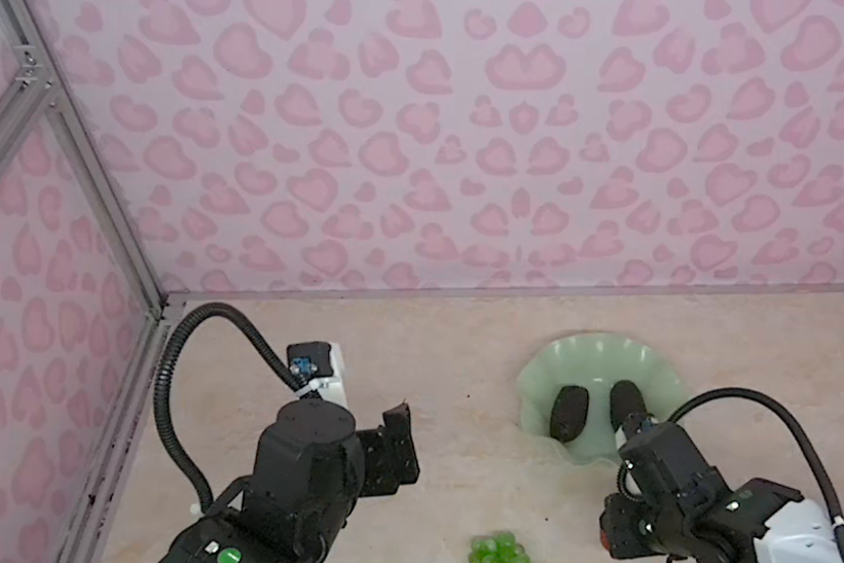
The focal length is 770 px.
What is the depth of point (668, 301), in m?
1.23
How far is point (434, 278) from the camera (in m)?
1.25
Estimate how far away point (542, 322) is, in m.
1.20
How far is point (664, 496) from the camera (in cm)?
69.9
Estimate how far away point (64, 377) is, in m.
1.04
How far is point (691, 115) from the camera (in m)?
1.03
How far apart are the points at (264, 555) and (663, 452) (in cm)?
35.0
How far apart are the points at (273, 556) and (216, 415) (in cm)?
61.1
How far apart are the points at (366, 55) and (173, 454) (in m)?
0.63
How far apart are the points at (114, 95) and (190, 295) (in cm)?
35.5
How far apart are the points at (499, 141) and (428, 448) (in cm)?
43.3
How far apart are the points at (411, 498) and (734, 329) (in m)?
0.57
